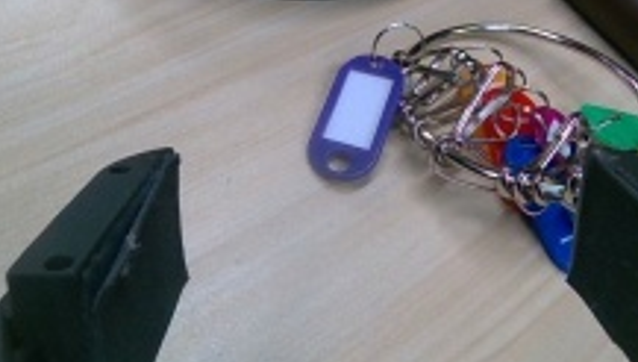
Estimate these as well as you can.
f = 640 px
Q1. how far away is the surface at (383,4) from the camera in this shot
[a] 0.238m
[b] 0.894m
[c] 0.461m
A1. [a]

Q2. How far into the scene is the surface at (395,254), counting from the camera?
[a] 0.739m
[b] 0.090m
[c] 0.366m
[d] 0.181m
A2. [d]

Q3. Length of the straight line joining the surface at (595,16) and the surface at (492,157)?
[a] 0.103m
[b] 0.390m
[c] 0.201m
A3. [a]

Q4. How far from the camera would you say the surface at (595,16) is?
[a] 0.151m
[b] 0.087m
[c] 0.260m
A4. [c]

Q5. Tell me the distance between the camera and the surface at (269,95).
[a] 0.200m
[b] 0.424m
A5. [a]

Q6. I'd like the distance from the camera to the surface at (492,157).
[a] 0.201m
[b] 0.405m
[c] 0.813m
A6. [a]

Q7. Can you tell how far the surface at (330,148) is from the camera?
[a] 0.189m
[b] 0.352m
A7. [a]

